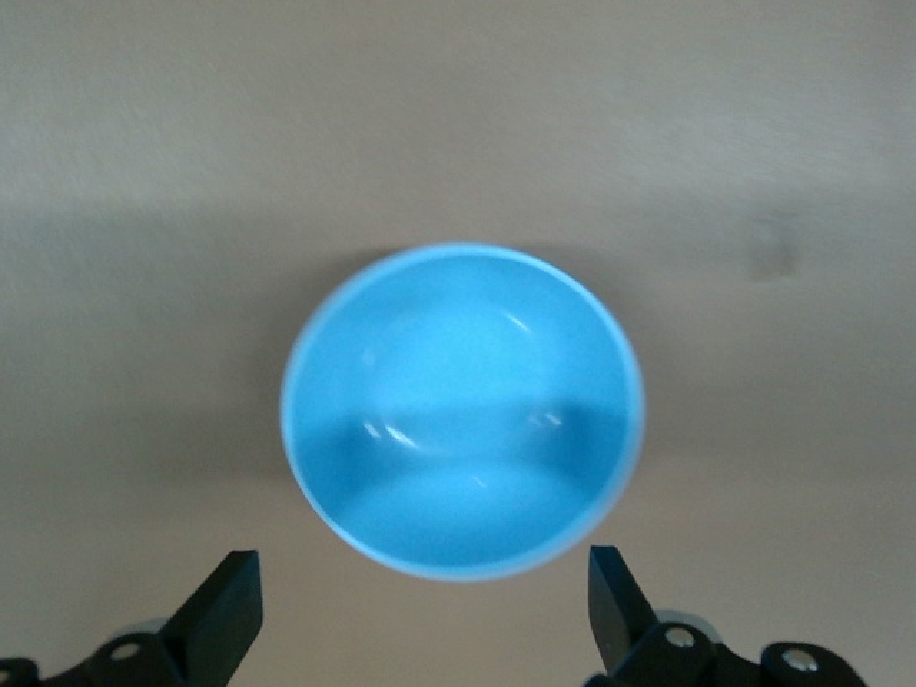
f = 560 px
1. how far is the blue bowl at <463, 411> off the gripper centerline, left or right? Answer in cm. Answer in JSON. Count right as positive.
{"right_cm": 1.0}
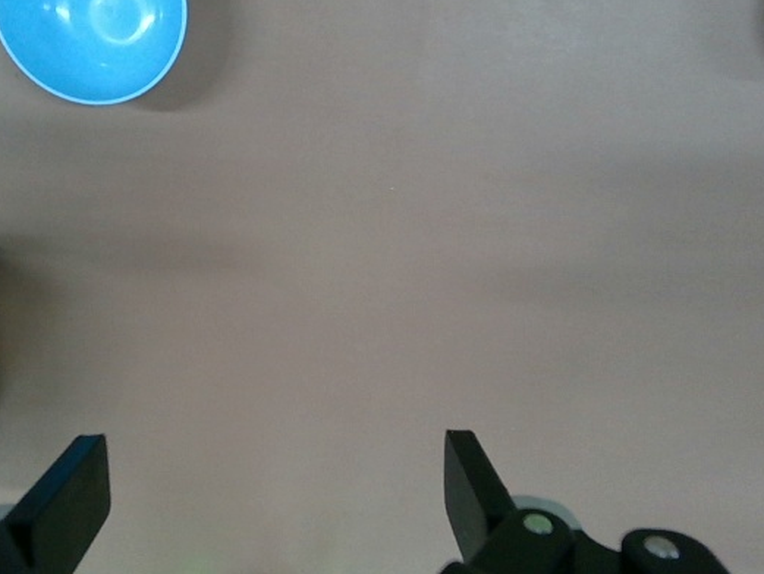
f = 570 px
2. how far is the blue bowl at <87, 0> off the gripper centerline, left or right? Answer in cm. Answer in JSON. Use signs: + is right.
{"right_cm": -16.7}
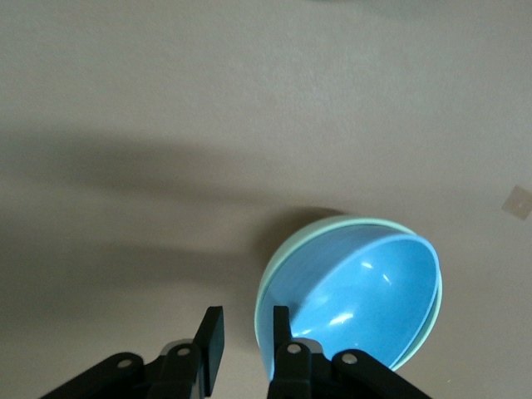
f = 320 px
3. how far is the blue bowl at <357, 280> off the gripper centerline, left or right? Answer in cm. Answer in JSON. Positive means right.
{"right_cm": 7.7}
